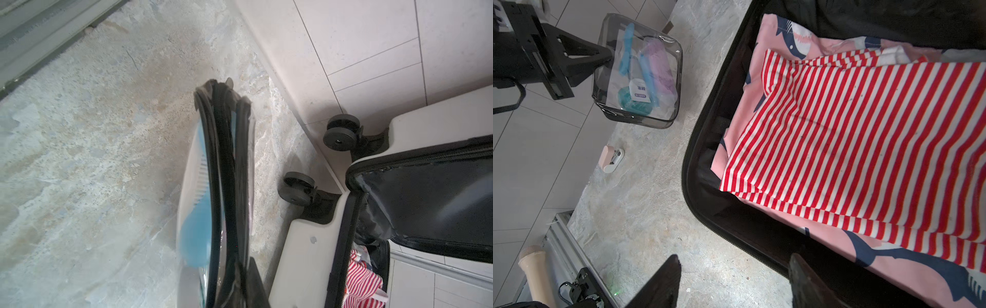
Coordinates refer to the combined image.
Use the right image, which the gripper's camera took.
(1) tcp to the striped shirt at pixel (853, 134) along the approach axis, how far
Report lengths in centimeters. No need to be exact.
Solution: 13
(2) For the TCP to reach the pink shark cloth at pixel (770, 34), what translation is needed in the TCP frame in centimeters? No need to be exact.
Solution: right by 6, up by 13, forward by 22
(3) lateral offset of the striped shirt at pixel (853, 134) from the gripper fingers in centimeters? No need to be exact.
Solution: right by 14
